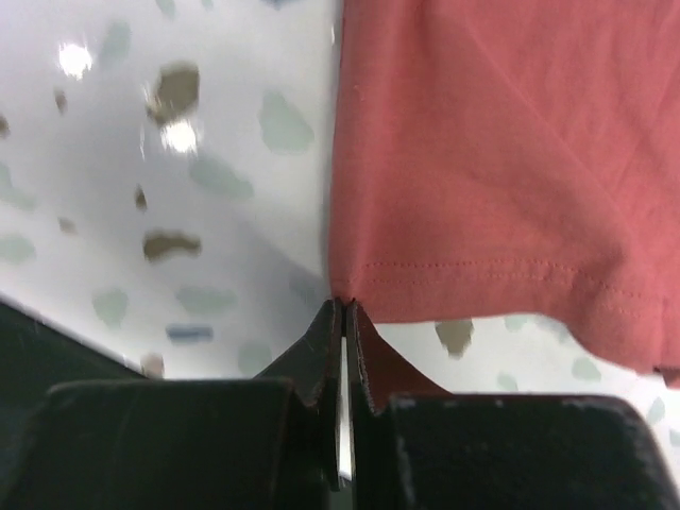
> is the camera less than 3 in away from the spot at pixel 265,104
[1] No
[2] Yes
[1] No
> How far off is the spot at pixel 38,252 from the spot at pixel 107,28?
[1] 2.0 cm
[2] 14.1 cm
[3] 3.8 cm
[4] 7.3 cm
[4] 7.3 cm
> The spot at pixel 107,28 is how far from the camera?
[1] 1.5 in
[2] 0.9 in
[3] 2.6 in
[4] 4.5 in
[4] 4.5 in
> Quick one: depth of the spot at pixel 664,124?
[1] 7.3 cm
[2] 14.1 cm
[2] 14.1 cm
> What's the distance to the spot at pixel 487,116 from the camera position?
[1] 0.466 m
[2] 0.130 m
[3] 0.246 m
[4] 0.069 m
[2] 0.130 m
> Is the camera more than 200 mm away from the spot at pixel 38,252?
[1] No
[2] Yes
[1] No
